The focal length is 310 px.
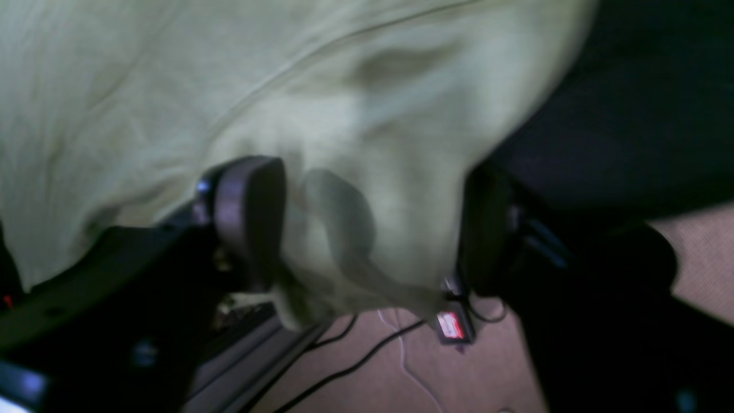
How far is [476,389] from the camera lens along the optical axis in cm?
82.2

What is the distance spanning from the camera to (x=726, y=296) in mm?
523

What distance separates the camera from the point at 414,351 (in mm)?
887

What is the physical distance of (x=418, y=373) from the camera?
2.951ft

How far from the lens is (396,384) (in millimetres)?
949

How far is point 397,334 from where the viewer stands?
2.961 feet
